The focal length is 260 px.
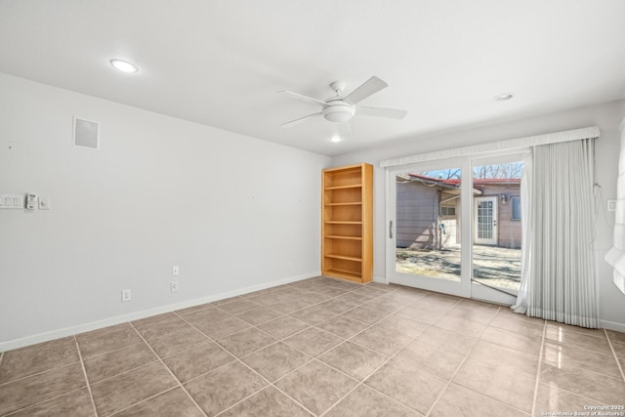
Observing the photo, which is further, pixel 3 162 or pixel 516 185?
pixel 516 185

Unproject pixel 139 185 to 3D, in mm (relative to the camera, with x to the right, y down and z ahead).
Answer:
(-2054, -278, 3088)

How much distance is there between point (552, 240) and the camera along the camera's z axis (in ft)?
10.1

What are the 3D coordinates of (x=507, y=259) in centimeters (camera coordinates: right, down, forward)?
(263, 68, 352)

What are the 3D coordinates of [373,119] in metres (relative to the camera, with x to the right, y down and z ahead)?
(0.79, -1.16, 3.39)

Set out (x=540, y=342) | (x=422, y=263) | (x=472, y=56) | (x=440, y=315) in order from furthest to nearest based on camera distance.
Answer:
(x=422, y=263), (x=440, y=315), (x=540, y=342), (x=472, y=56)

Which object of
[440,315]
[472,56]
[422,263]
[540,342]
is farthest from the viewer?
[422,263]

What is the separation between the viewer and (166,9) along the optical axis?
5.29 feet

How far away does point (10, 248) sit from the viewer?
2357 mm

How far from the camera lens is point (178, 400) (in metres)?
1.71

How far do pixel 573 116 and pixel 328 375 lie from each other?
3.87m

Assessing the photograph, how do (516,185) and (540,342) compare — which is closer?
(540,342)

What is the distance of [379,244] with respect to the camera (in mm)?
4816

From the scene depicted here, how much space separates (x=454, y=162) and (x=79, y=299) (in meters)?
5.01

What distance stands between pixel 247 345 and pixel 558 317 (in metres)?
3.48

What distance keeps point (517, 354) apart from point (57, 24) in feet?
14.3

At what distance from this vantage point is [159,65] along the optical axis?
2.21 meters

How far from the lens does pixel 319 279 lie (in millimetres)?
4930

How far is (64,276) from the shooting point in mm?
2604

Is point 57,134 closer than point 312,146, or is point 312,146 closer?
point 57,134

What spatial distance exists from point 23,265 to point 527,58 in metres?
4.72

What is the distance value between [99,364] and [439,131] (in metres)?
4.70

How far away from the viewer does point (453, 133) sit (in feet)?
12.9
